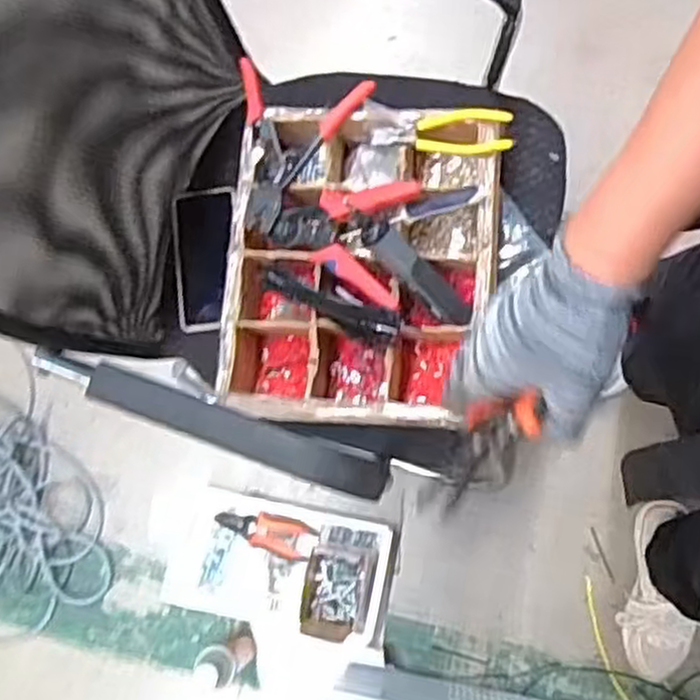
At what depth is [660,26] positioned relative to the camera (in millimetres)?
1294

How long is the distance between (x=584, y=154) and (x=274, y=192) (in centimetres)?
69.1

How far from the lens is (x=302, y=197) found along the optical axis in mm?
845

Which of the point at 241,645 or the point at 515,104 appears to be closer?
the point at 515,104

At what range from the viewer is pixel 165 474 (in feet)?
4.30

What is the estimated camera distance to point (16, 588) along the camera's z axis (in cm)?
129.1

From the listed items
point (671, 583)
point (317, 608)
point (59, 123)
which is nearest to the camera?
point (59, 123)

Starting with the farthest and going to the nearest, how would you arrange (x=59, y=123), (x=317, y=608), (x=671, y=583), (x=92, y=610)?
(x=92, y=610)
(x=317, y=608)
(x=671, y=583)
(x=59, y=123)

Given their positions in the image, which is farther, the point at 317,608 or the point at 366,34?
the point at 366,34

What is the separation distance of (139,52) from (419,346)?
436 millimetres

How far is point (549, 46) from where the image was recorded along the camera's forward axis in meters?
1.27

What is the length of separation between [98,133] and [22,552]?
735 millimetres

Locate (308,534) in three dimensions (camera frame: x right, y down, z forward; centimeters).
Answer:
(-6.0, 27.5, 121.7)

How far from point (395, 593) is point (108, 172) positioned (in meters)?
0.76

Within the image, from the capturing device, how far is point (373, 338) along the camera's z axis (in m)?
0.76

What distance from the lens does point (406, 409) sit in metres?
0.77

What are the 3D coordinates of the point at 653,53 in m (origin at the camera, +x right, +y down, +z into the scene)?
(0.534, -0.521, 1.278)

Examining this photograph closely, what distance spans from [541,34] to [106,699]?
127.7 cm

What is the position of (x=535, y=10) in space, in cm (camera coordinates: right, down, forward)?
(32.6, -59.9, 129.3)

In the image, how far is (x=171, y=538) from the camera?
1280 mm

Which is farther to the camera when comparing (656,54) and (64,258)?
(656,54)

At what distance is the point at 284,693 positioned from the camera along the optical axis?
1218 mm

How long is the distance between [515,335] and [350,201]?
40.4 centimetres
